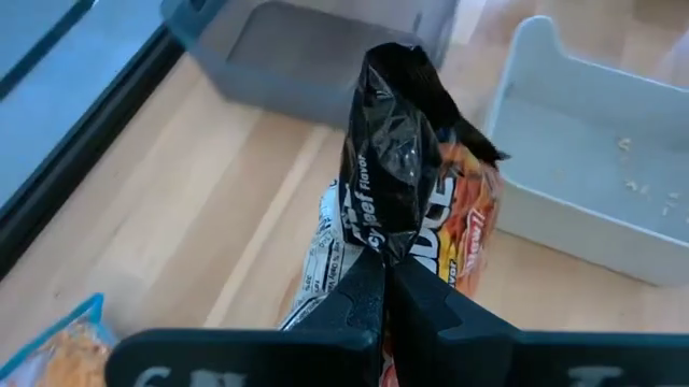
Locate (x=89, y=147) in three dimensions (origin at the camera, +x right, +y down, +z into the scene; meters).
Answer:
(-0.205, -0.039, 0.274)

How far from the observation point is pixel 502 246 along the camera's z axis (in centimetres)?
26.6

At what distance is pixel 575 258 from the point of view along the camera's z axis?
264mm

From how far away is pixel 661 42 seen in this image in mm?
344

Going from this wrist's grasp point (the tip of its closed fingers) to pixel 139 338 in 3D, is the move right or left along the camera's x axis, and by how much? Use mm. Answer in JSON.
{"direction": "left", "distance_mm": 31}

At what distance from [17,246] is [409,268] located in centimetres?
29.9

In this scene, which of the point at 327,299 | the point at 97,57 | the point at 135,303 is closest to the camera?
the point at 327,299

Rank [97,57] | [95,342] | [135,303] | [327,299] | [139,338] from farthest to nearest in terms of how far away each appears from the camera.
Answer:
[97,57]
[135,303]
[95,342]
[327,299]
[139,338]

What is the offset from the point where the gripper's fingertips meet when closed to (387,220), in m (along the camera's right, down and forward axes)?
(0.000, -0.013, -0.018)

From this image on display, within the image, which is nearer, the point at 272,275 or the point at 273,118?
the point at 272,275

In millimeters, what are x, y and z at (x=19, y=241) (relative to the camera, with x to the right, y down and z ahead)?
(-236, 32, 248)

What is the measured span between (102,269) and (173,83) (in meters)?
0.17

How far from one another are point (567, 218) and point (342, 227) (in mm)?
176

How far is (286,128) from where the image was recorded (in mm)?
299

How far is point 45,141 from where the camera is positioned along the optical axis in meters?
1.23

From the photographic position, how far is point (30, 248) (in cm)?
25.4

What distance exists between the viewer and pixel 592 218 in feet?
0.65

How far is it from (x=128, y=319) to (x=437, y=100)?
0.829 ft

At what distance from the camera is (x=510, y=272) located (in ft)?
0.85

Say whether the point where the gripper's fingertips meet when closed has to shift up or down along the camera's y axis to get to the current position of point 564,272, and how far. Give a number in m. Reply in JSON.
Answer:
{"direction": "down", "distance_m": 0.038}

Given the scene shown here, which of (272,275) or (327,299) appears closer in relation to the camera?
(327,299)

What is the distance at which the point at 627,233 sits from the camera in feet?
0.66

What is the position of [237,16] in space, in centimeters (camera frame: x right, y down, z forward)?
(-10.6, -17.4, 33.4)

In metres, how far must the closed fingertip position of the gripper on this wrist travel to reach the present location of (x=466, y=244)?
0.03

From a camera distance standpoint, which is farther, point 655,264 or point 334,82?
point 334,82

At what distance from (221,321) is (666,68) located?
457 mm

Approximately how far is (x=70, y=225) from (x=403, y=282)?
288mm
